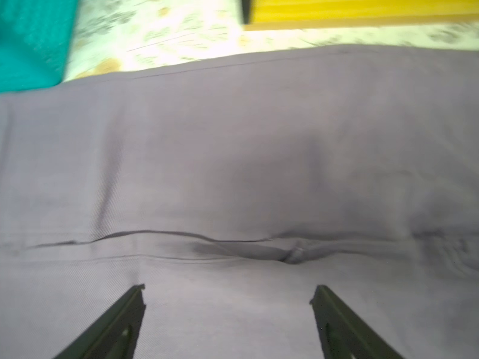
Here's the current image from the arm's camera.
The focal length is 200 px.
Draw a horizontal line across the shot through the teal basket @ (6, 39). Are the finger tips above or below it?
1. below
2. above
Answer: 1
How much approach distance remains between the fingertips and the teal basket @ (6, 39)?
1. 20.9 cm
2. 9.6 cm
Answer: 1
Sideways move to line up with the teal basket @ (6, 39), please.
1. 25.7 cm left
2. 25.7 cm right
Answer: 1
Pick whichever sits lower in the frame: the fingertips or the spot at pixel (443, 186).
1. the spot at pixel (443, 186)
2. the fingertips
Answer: 2
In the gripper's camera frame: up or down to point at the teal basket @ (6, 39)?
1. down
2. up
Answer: 2
